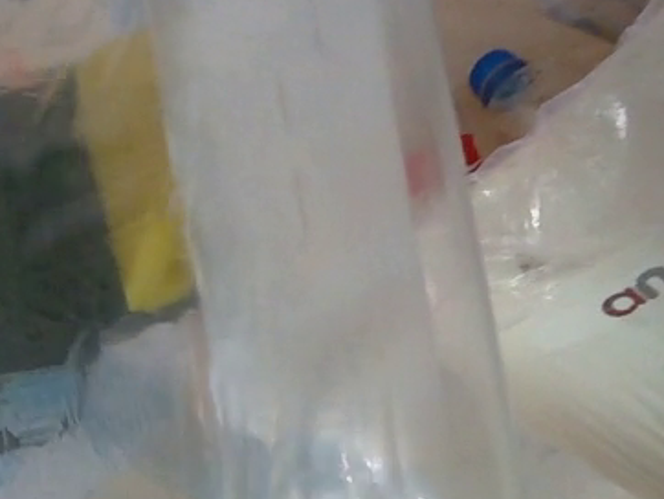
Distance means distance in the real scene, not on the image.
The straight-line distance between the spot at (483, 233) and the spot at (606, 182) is 35 millimetres.
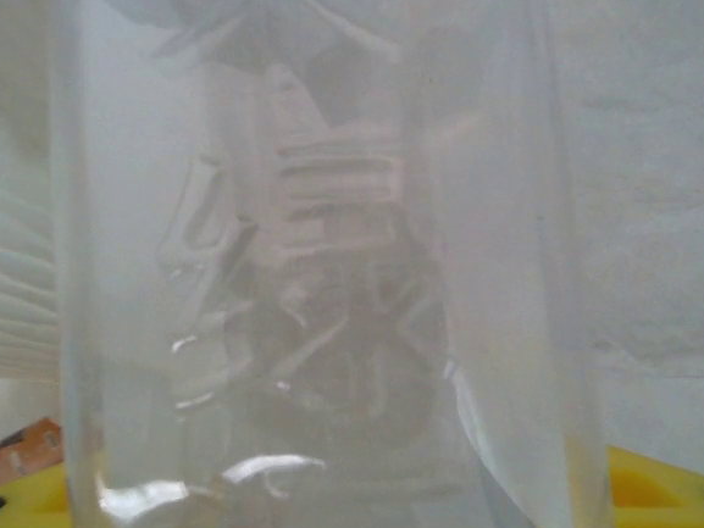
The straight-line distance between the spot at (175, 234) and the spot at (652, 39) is 327 millimetres.
